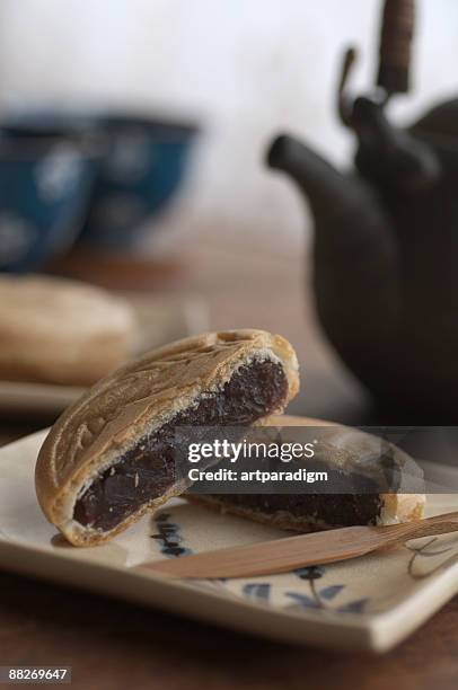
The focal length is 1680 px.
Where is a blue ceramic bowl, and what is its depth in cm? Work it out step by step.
Location: (135, 177)
Edge pixels: (100, 247), (164, 121)
Apparent size = √((164 - 100)² + (247 - 121)²) = 141 px
Actual size ≈ 6.6 cm
Depth = focal length × actual size / apparent size = 1680 × 6.6 / 141 = 78.6 cm
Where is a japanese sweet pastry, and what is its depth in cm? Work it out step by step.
Location: (146, 422)
Edge pixels: (42, 507), (279, 336)
Apparent size = √((279 - 42)² + (507 - 336)²) = 292 px
Actual size ≈ 7.2 cm
Depth = focal length × actual size / apparent size = 1680 × 7.2 / 292 = 41.4 cm
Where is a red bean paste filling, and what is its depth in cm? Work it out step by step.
Location: (161, 445)
Edge pixels: (76, 520), (281, 366)
Apparent size = √((281 - 76)² + (520 - 366)²) = 256 px
Actual size ≈ 6.4 cm
Depth = focal length × actual size / apparent size = 1680 × 6.4 / 256 = 42.0 cm
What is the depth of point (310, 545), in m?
0.401
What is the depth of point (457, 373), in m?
0.500
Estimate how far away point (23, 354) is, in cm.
54.4
